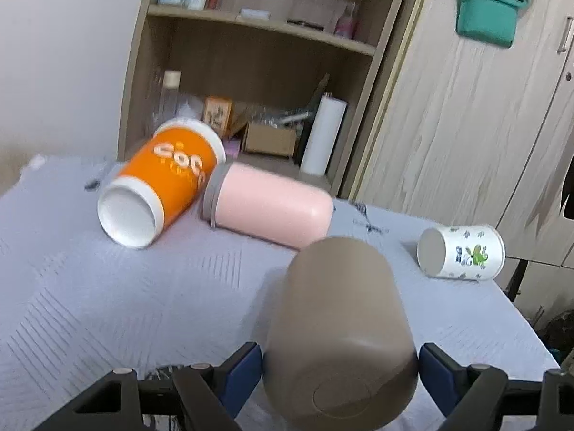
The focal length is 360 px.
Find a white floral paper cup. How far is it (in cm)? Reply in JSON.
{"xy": [464, 253], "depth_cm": 36.8}
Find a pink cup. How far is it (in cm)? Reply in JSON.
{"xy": [271, 210], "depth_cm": 32.1}
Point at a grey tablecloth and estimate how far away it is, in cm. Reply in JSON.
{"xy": [71, 301], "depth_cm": 20.0}
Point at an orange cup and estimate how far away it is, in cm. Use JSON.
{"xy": [161, 186], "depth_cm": 26.5}
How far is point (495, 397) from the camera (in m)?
0.080
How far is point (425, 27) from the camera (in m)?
0.555
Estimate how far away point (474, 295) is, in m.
0.392
